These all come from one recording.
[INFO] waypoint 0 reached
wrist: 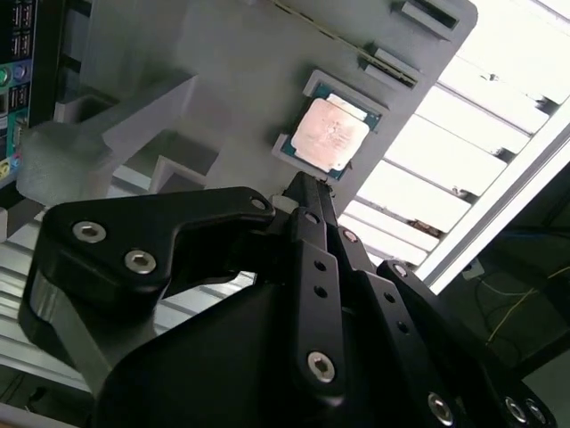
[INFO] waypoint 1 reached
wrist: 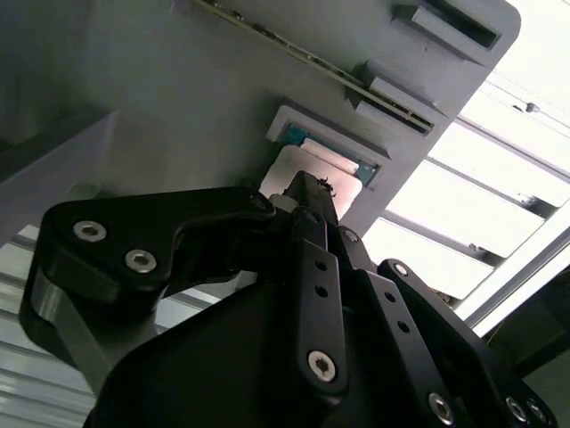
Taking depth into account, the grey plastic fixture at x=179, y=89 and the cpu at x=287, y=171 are 0.061 metres apart.
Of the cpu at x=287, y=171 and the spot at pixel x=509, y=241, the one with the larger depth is the spot at pixel x=509, y=241.
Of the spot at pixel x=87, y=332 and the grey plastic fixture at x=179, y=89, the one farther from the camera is the grey plastic fixture at x=179, y=89.
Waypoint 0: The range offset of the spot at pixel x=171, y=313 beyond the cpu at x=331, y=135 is 0.133 metres.
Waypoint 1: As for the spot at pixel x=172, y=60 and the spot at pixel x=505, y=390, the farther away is the spot at pixel x=172, y=60.
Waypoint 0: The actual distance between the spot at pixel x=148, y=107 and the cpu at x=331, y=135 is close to 0.117 metres.
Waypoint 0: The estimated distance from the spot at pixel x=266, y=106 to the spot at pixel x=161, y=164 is 0.082 metres.
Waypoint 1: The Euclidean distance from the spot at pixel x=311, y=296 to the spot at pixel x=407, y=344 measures 0.024 metres.
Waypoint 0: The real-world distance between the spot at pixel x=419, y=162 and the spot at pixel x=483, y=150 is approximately 0.047 metres.
